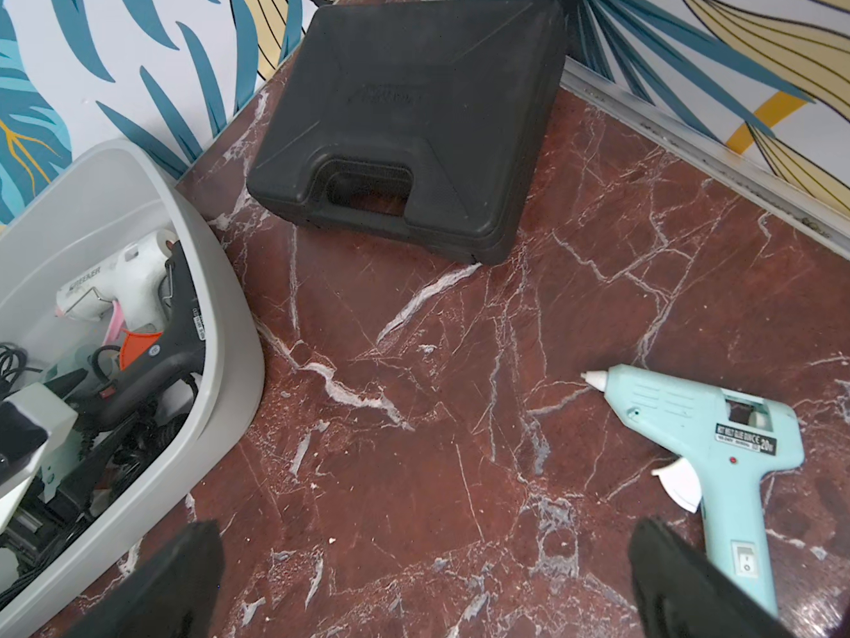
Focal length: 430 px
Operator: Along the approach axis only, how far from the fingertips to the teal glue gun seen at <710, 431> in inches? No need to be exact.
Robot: 5
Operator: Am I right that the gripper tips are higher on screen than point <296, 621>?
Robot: yes
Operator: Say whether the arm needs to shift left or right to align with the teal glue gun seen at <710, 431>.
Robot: right
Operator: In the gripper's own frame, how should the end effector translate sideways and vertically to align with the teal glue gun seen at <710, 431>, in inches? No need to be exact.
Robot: right by 6 and down by 3
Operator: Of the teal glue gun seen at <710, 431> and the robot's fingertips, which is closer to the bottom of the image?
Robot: the robot's fingertips
